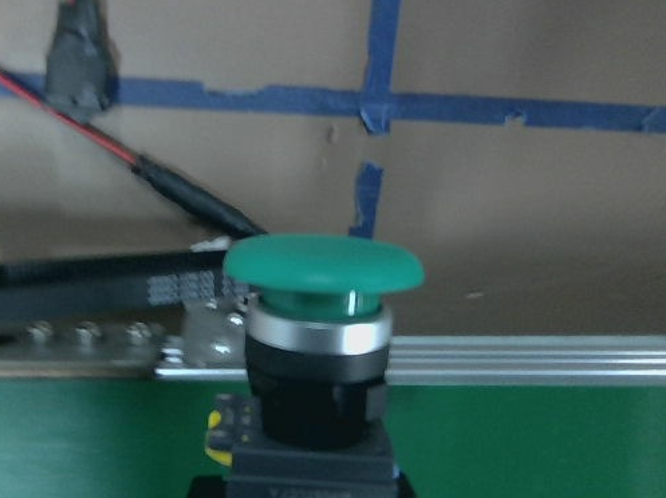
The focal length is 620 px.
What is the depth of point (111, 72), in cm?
21.0
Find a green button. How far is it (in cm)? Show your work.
Location: (310, 275)
Endpoints: (233, 277), (422, 277)
Apparent size = 422 - 233 = 189 px
True size ~ 3.8 cm
Depth = focal length * true size / apparent size = 620 * 3.8 / 189 = 12.5 cm
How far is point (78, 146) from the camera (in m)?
0.218
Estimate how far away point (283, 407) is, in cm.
12.5
